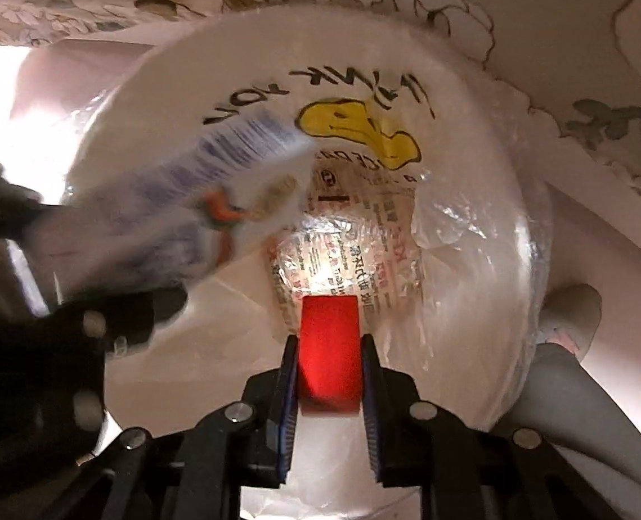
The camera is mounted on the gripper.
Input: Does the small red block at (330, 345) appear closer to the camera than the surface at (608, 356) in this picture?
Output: Yep.
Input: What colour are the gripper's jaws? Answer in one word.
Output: Black
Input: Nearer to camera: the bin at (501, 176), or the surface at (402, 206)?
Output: bin at (501, 176)
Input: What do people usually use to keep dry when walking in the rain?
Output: An umbrella or raincoat
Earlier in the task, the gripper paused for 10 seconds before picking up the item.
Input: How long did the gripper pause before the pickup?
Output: 10 seconds
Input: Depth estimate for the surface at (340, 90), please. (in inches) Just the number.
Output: 7
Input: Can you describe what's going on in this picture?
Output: A gripper holds a small block above a round, pale container covered or lined with a thin plastic bag. The bag has printed lettering and a cartoon drawing on it. Part of a person's leg shows on the right, and patterned fabric or flooring runs along the top.
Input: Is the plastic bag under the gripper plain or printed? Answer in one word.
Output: Printed
